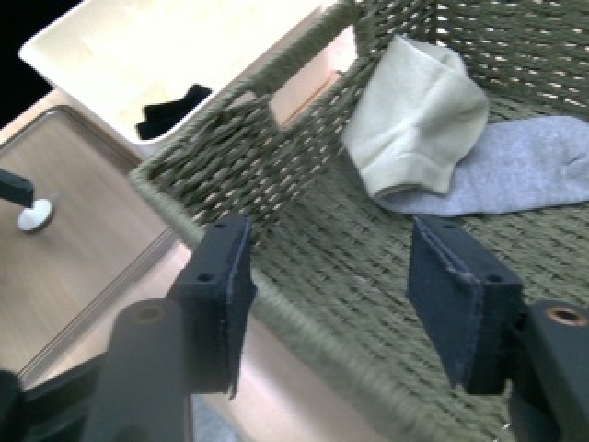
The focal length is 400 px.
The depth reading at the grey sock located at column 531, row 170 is 25.8 centimeters.
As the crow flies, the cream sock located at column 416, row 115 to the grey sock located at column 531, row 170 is 8.5 centimeters.
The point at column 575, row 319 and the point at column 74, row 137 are 48.4 centimeters apart.
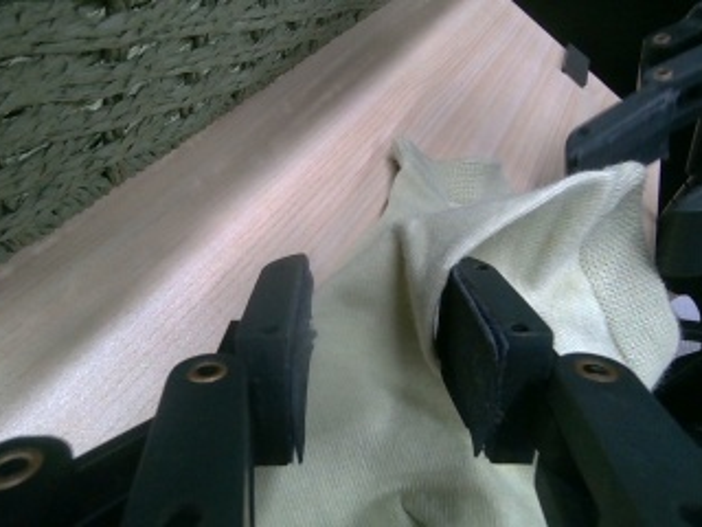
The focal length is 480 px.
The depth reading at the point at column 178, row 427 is 5.9 centimeters.
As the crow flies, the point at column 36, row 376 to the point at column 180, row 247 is 4.7 centimeters.
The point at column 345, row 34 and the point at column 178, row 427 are 20.5 centimeters apart.
